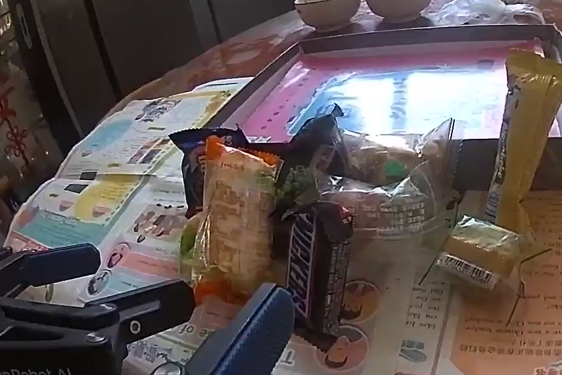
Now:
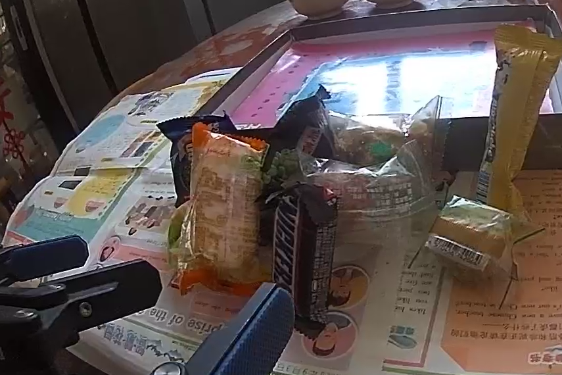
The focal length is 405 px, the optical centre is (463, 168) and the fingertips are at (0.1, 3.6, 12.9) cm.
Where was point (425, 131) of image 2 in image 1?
[437, 152]
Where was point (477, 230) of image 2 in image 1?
[487, 250]
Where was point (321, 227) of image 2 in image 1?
[337, 244]
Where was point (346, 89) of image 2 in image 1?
[355, 105]
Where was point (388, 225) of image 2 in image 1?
[401, 243]
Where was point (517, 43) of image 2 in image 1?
[528, 69]
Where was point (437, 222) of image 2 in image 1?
[448, 241]
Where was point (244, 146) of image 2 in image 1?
[257, 160]
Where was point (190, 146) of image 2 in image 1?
[203, 158]
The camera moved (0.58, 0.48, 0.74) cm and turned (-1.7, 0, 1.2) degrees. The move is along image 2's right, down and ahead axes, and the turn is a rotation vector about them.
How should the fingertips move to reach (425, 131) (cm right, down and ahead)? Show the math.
In image 1: (437, 152)
Lens distortion: small
Corrected for the turn = (437, 152) rotated by (1.7, 0, -1.2) degrees = (437, 140)
Disparity in x = 437 − 425 = 12 px
Pixels from centre = 437 − 463 = -26 px
Depth = (focal length × move right − pixels from centre × move ahead) ÷ disparity = (405 × 0.58 − (-26) × 0.74) ÷ 12 = (234.9 − (-19.24)) ÷ 12 = 254.14 ÷ 12 = 21.2 cm
Right of the camera = (x − centre x) × depth ÷ focal length = (425 − 463) × 21.2 ÷ 405 = -2.0 cm
Down from the camera = (y − centre y) × depth ÷ focal length = (131 − 168) × 21.2 ÷ 405 = -1.9 cm
Offset = (right, down, depth) − fingertips = (-2.0, -1.9, 21.2) − (0.1, 3.6, 12.9) = (-2.1, -5.5, 8.3) cm
Between the fingers? no
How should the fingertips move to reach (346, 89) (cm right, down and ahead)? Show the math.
In image 1: (355, 105)
Lens distortion: small
Corrected for the turn = (355, 105) rotated by (1.7, 0, -1.2) degrees = (353, 95)
Disparity in x = 353 − 346 = 7 px, too small to triangulate
Depth ≈ 34.6 cm
Right of the camera ≈ -10.4 cm
Down from the camera ≈ -7.0 cm
Offset = (right, down, depth) − fingertips = (-10.4, -7.0, 34.6) − (0.1, 3.6, 12.9) = (-10.5, -10.6, 21.7) cm
Between the fingers? no
